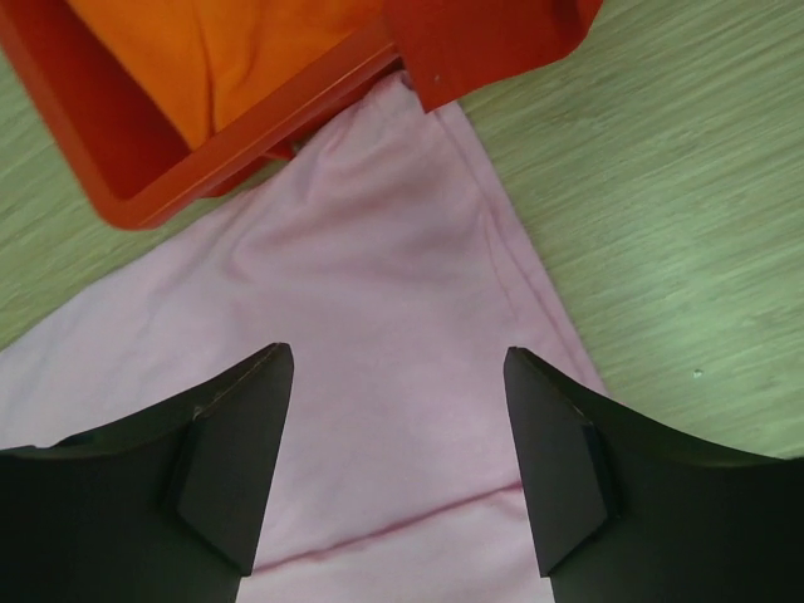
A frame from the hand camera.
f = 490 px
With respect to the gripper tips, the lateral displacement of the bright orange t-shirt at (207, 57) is 3.6 inches to the left.
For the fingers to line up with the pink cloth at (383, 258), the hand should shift 0.4 inches to the left.
